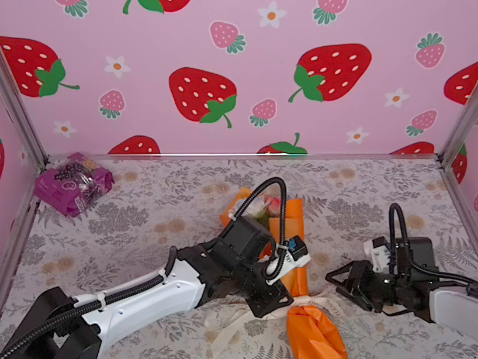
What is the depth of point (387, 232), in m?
1.079
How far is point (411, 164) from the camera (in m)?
1.237
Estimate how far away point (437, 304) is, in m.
0.658
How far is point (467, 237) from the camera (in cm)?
107.4
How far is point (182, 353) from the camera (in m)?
0.882
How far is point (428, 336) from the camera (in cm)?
90.2
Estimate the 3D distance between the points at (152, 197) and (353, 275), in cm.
56.2
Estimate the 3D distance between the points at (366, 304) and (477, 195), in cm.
54.3
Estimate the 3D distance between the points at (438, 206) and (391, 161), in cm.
18.7
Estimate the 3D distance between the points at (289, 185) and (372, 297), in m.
0.436
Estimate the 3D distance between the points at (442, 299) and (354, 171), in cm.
60.4
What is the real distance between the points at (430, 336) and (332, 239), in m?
0.299
